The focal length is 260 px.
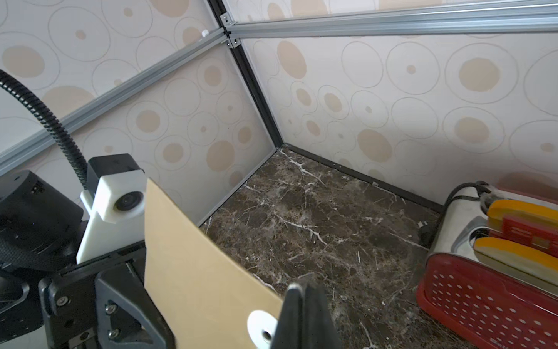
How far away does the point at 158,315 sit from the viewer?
20.9 centimetres

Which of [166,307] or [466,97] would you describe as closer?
[166,307]

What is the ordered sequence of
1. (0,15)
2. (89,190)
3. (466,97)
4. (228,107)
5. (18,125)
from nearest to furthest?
(89,190), (466,97), (0,15), (18,125), (228,107)

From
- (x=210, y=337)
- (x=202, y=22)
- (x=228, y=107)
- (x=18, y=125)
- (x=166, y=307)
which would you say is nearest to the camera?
(x=210, y=337)

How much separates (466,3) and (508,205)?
0.268 metres

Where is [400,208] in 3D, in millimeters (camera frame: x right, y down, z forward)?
(312, 80, 637)

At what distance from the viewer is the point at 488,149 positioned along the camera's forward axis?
45.1 cm

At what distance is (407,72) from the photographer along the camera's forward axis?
469mm

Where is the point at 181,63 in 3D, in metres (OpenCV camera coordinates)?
(-0.264, -0.287, 0.719)

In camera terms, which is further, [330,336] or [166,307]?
[166,307]

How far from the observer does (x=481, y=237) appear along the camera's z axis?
344mm

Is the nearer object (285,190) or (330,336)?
(330,336)

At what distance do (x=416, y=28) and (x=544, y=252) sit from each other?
1.089 ft

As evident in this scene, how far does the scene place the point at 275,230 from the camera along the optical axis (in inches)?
29.27

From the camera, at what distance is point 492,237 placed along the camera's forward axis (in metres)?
0.315

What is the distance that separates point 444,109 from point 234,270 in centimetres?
49.8

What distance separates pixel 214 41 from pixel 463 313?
826 millimetres

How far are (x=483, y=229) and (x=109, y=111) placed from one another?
0.815 metres

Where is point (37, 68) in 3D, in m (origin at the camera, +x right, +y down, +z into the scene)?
(-0.497, -0.207, 0.574)

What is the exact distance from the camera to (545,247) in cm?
29.1

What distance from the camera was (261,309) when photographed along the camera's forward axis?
0.133 m

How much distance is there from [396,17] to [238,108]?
61.6 centimetres

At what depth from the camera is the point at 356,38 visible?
49.9 centimetres
